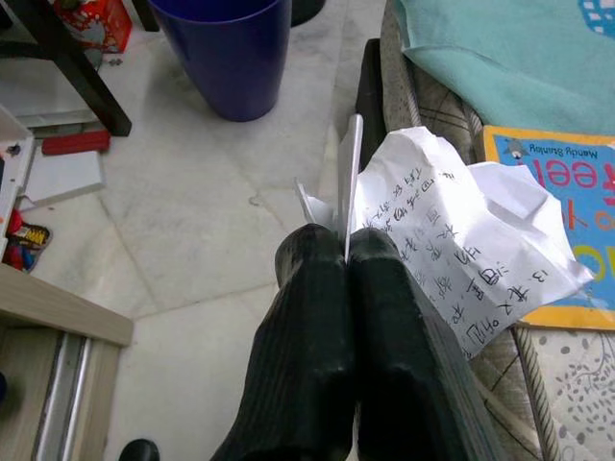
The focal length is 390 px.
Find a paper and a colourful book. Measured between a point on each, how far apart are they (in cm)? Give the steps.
Paper: pixel (492, 258), depth ≈ 9.8 cm
Colourful book: pixel (573, 165), depth ≈ 35.8 cm
Difference across the image ≈ 21.1 cm
Depth difference = 35.8 - 9.8 = 26.0 cm
Total distance = √(difference across the image² + depth difference²) = √(21.1² + 26.0²) = 33.5 cm
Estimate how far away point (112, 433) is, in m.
0.677
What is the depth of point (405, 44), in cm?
46.7
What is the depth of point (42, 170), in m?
0.865
